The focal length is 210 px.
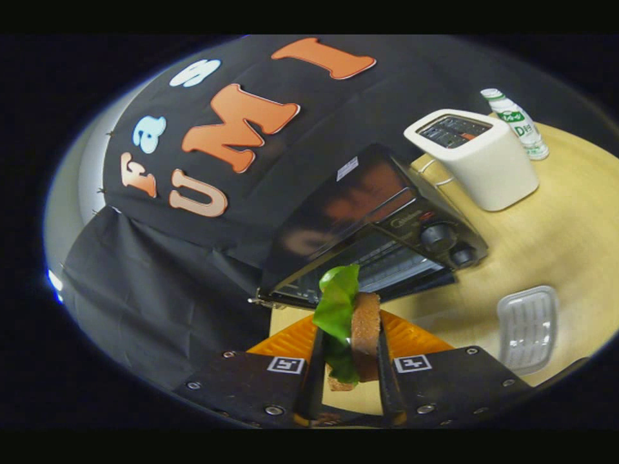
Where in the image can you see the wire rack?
[383, 261]

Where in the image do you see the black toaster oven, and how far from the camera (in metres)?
[371,219], 0.178 metres

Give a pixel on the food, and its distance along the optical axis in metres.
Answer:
(354, 322), 0.109 metres

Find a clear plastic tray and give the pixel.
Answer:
(528,328)

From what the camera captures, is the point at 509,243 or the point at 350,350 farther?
the point at 509,243

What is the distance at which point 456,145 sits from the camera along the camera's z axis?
180 mm

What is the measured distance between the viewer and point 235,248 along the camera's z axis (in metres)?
1.08

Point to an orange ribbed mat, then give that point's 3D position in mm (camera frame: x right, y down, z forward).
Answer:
[409, 334], at (52, 64, 92)

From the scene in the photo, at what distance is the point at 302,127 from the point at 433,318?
1.856 ft

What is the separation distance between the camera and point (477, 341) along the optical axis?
0.521ft

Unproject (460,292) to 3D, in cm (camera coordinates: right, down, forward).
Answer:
(20.1, 9.5, 22.3)

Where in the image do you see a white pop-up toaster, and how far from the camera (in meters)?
(477, 158), 0.167 meters

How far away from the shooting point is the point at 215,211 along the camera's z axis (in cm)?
82.5

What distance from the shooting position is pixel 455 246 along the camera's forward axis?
18.7 centimetres

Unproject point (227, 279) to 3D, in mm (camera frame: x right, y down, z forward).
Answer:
(-487, 303, 1136)

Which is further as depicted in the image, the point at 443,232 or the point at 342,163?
the point at 342,163

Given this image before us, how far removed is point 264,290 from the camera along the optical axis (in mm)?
322

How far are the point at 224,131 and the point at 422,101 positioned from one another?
21.50 inches

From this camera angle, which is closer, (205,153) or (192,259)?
(205,153)

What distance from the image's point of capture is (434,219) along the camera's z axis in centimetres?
16.2

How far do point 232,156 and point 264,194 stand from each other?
199 millimetres

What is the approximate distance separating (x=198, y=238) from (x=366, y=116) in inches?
39.65

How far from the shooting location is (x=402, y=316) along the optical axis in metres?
0.29
